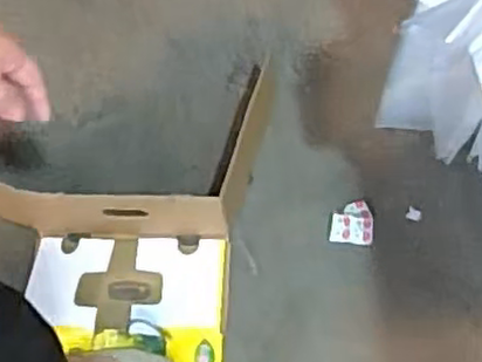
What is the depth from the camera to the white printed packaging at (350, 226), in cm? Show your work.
Edge pixels: (358, 200), (358, 247)
Real size parallel to the image plane ≈ 7.9 cm
Size in the image = 247 - 200 = 47 px
Focal length ≈ 790 px
Depth = focal length · real size / size in the image = 790 · 7.9 / 47 = 132.8 cm
